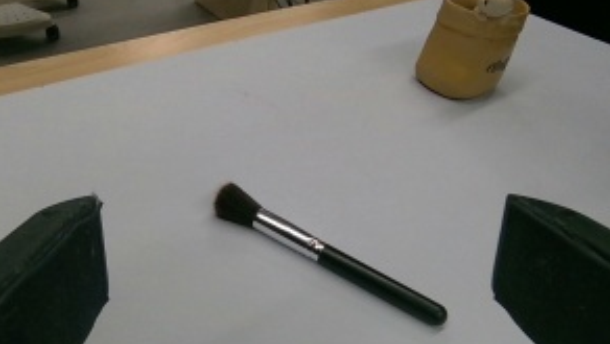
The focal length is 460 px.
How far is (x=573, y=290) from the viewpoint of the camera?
0.259 ft

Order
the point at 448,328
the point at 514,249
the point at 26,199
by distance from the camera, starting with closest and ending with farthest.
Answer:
1. the point at 514,249
2. the point at 448,328
3. the point at 26,199

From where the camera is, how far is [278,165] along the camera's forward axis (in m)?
0.335

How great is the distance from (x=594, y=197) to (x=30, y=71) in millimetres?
503

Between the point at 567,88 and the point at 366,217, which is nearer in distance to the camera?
the point at 366,217

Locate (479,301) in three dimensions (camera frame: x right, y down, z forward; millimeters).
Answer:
(97, 73, 263)

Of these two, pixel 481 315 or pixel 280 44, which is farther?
pixel 280 44

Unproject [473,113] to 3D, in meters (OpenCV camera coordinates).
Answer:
(0.148, -0.052, 0.425)

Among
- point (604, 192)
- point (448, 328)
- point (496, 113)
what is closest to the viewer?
point (448, 328)

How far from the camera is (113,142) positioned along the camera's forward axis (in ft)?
1.086

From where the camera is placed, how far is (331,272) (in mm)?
265

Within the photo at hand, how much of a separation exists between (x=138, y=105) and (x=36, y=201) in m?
0.129

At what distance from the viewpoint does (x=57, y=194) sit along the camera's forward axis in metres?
0.282

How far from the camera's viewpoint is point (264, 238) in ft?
0.912

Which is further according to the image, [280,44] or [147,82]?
[280,44]

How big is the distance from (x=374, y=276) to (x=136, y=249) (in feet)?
0.453

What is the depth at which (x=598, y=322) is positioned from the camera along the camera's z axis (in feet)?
0.244

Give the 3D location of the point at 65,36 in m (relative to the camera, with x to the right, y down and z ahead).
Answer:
(-0.963, -0.548, 1.743)

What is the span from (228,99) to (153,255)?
0.599ft

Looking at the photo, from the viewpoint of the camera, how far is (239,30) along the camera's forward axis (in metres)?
0.547

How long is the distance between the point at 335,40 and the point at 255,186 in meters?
0.264

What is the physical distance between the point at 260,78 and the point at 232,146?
0.366 ft

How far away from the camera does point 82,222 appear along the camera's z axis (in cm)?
8.1
